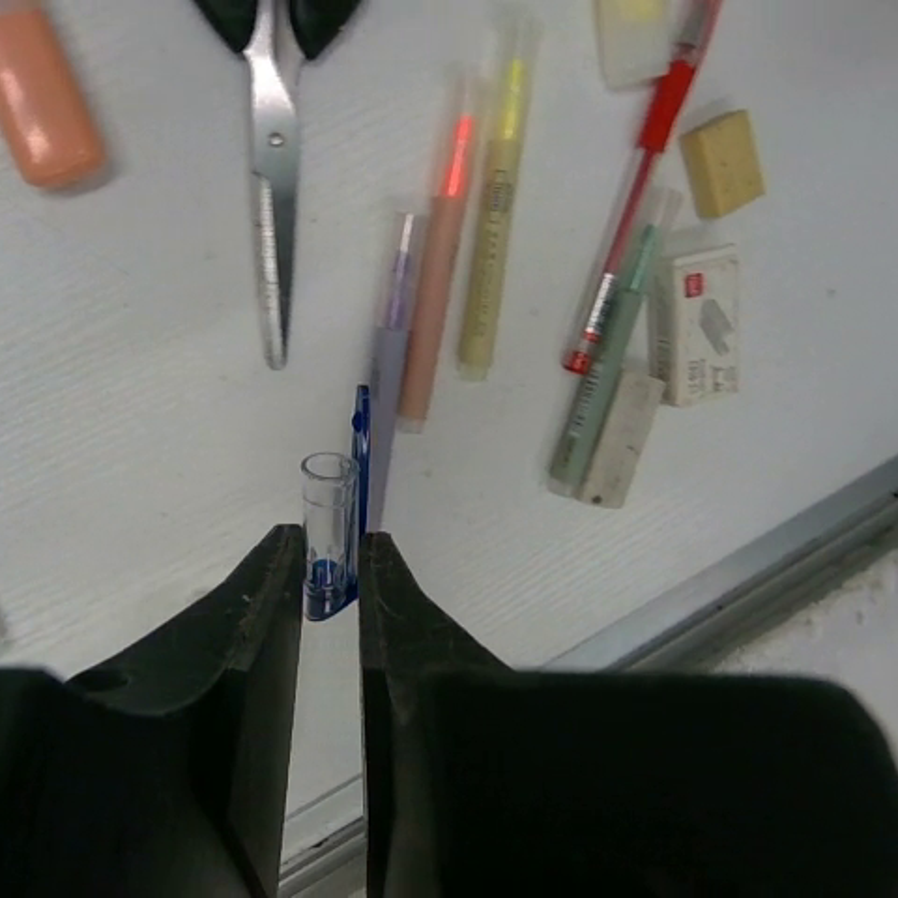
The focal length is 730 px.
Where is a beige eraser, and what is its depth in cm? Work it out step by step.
Location: (723, 163)
Edge pixels: (712, 119), (734, 210)
Size in pixels = √((734 − 712)² + (210 − 119)²) = 94 px
Actual size ≈ 3.3 cm
Depth = focal length × actual size / size in pixels = 730 × 3.3 / 94 = 25.6 cm
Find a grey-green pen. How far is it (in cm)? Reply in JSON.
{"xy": [597, 375], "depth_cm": 27.3}
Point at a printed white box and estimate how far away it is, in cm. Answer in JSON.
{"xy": [695, 324], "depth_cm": 27.1}
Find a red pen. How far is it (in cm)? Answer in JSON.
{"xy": [638, 188], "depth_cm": 26.2}
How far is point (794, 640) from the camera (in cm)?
35.5
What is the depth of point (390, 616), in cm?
9.6
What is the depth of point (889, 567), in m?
0.36
